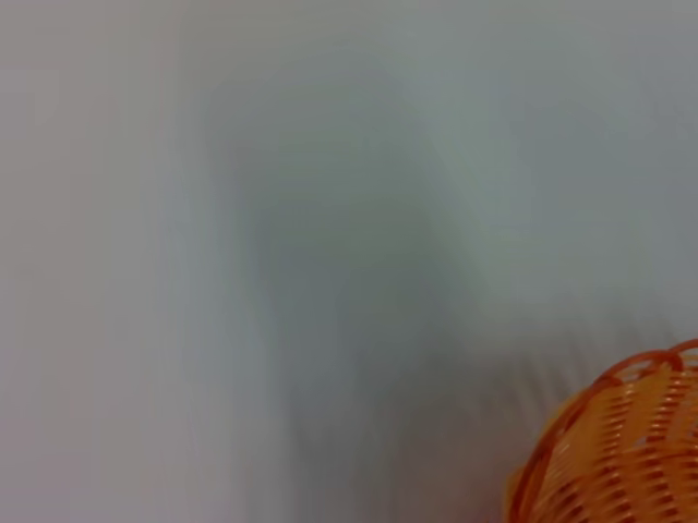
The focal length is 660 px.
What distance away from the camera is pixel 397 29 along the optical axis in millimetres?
330

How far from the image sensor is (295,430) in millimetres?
224

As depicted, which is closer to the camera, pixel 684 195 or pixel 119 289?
pixel 119 289

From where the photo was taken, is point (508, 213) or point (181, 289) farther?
point (508, 213)

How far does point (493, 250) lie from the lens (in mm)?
297

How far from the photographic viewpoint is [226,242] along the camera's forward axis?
0.24 meters

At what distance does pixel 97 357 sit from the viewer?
21.1cm

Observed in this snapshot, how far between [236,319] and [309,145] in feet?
0.28

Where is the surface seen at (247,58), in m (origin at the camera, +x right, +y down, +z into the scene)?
(-0.041, -0.089, 0.287)

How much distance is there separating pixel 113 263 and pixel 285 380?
0.232 feet

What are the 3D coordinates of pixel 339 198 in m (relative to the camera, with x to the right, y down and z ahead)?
(-0.001, -0.027, 0.274)

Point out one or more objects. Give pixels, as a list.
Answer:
- basket (622, 458)

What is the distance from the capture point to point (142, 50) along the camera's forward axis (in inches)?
10.61

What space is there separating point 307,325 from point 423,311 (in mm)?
51

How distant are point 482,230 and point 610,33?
0.20m

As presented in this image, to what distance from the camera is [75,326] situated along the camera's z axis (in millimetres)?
213

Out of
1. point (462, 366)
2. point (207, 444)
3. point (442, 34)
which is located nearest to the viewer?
point (207, 444)

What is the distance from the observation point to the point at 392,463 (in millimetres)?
233
